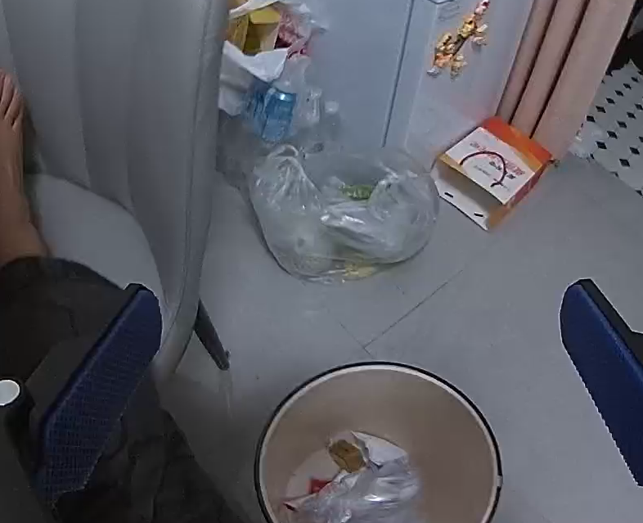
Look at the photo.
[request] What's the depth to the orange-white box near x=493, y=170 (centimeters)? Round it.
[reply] about 116 cm
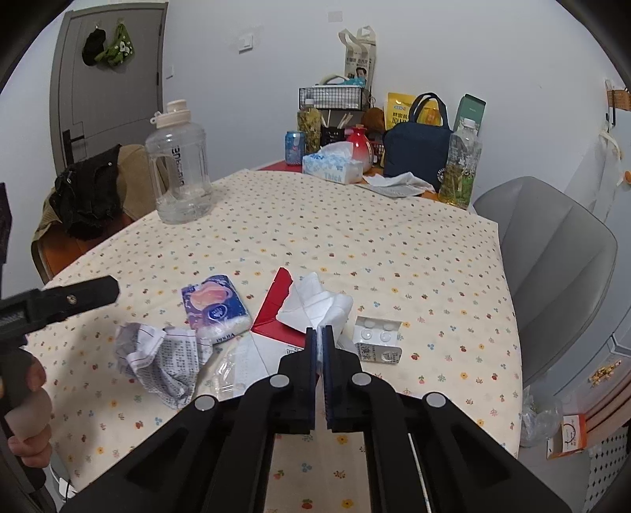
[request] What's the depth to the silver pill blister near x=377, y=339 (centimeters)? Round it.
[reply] about 20 cm
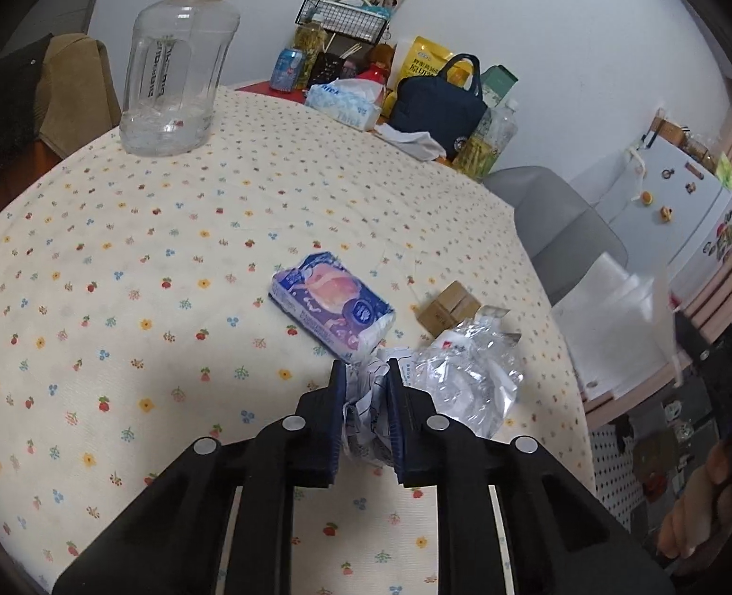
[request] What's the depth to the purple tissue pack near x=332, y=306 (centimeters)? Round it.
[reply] about 18 cm
